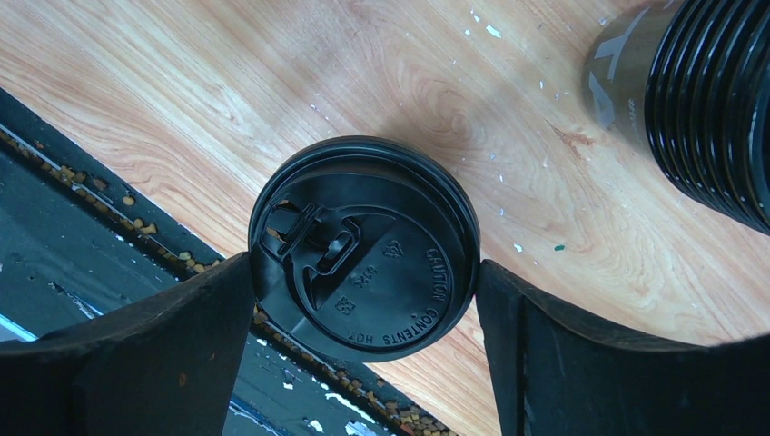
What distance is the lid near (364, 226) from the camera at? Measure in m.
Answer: 0.133
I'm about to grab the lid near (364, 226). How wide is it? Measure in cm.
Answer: 8.2
